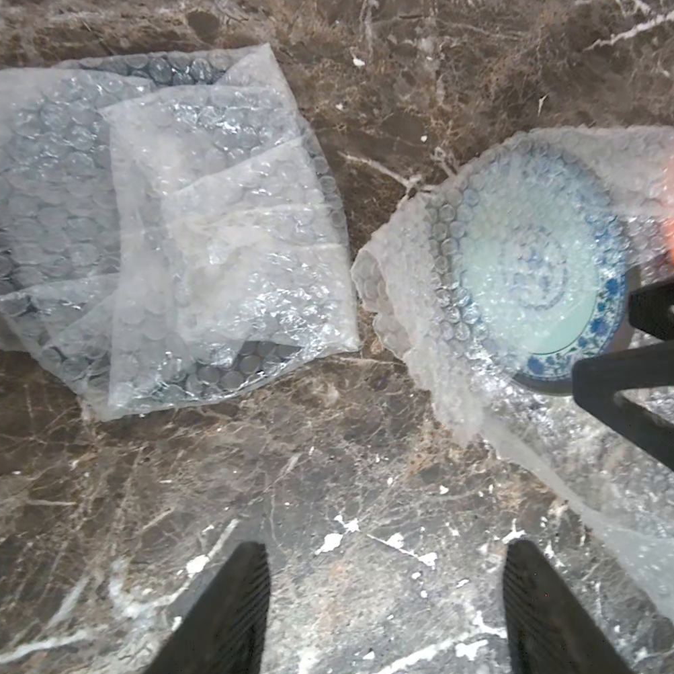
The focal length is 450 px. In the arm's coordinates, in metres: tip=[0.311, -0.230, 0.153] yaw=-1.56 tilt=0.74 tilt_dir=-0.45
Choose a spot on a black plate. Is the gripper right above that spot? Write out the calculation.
Black plate: at (163, 69)
Where the gripper would land: (276, 471)
Error right in the picture: about -0.061 m
Error up in the picture: about 0.172 m
Picture right, in the arm's axes = (cos(yaw), sin(yaw)) = (cos(-1.56), sin(-1.56)) = (0.011, -1.000)
Picture up, in the arm's axes = (-sin(yaw), cos(yaw)) = (1.000, 0.011)
Move = error right * picture right + error up * picture up = -0.061 * (0.011, -1.000) + 0.172 * (1.000, 0.011) = (0.171, 0.063) m
Target = tip + move = (0.311, -0.230) + (0.171, 0.063) = (0.482, -0.167) m
Length of the move = sqrt(0.171^2 + 0.063^2) = 0.182 m
Lined up (within 0.02 m)? 0.182 >= 0.02, so no
